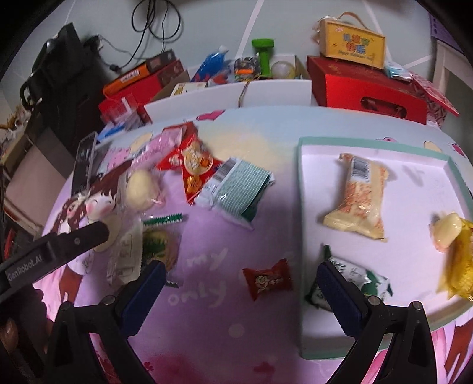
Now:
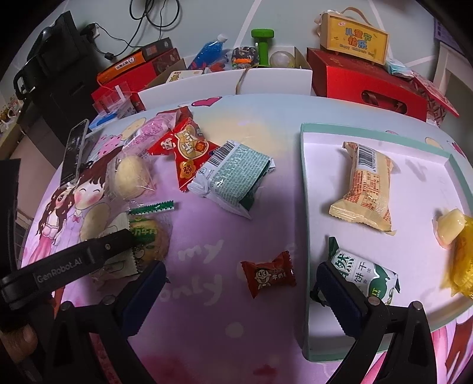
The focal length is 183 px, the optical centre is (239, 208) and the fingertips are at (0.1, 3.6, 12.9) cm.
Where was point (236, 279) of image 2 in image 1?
[238, 284]
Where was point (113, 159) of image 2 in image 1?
[123, 174]
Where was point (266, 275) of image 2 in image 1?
[264, 280]
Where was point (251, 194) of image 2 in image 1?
[252, 207]
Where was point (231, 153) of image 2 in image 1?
[233, 169]
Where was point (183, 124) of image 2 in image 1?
[189, 140]
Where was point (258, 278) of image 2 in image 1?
[257, 283]
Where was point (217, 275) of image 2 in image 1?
[221, 281]
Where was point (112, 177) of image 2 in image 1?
[123, 190]
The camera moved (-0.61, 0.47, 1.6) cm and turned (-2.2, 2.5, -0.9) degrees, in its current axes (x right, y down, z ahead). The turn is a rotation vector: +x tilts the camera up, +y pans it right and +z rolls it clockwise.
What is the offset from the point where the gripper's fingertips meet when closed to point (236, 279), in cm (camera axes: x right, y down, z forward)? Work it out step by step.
In image 1: (238, 284)
Lens distortion: small
Without the rotation = (238, 284) rotated by (2.2, -2.5, 0.9) degrees = (229, 276)
Shift in x = 229 - 236 = -7 px, too small to triangulate
Depth by eye: about 14.1 cm
Right of the camera: about -0.2 cm
Down from the camera: about 5.8 cm
From the fingertips = (right, down, depth) - fingertips = (-0.2, 5.8, 14.1) - (0.1, 3.6, 12.9) = (-0.3, 2.2, 1.2) cm
Between the fingers? no
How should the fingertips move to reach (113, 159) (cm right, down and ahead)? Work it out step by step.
In image 1: (123, 174)
Lens distortion: too large to triangulate
Depth by eye: about 18.9 cm
Right of the camera: about -16.3 cm
Down from the camera: about -6.3 cm
From the fingertips = (right, down, depth) - fingertips = (-16.3, -6.3, 18.9) - (0.1, 3.6, 12.9) = (-16.4, -9.9, 6.0) cm
Between the fingers? no
